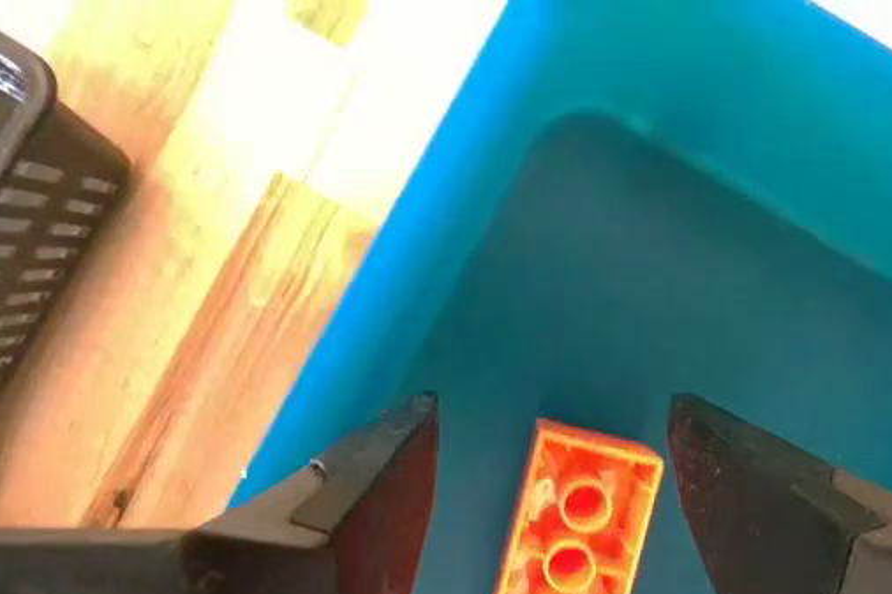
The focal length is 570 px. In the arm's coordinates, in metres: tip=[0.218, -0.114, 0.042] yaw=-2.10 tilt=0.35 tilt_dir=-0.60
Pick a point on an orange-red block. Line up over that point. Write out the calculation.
Orange-red block: pixel (591, 478)
Going straight down, the gripper lands at: (541, 387)
Error right in the image ≈ 0.010 m
Error up in the image ≈ -0.019 m
Image right, in the arm's axes = (cos(yaw), sin(yaw)) = (cos(-2.10), sin(-2.10)) = (-0.505, -0.863)
Image up, in the arm's axes = (-sin(yaw), cos(yaw)) = (0.863, -0.505)
Move = error right × image right + error up × image up = 0.010 × (-0.505, -0.863) + (-0.019) × (0.863, -0.505) = (-0.021, 0.001) m
Goal = tip + move = (0.218, -0.114) + (-0.021, 0.001) = (0.197, -0.113) m
Distance to move = √((-0.021)² + 0.001²) = 0.021 m
Already lined up (within 0.02 m)? 0.021 ≥ 0.02, so no
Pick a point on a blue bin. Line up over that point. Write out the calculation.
Blue bin: pixel (721, 214)
Going straight down, the gripper lands at: (541, 387)
Error right in the image ≈ 0.053 m
Error up in the image ≈ 0.052 m
Image right, in the arm's axes = (cos(yaw), sin(yaw)) = (cos(-2.10), sin(-2.10)) = (-0.505, -0.863)
Image up, in the arm's axes = (-sin(yaw), cos(yaw)) = (0.863, -0.505)
Move = error right × image right + error up × image up = 0.053 × (-0.505, -0.863) + 0.052 × (0.863, -0.505) = (0.018, -0.072) m
Goal = tip + move = (0.218, -0.114) + (0.018, -0.072) = (0.236, -0.186) m
Distance to move = √(0.018² + (-0.072)²) = 0.074 m
Already lined up (within 0.02 m)? 0.074 ≥ 0.02, so no
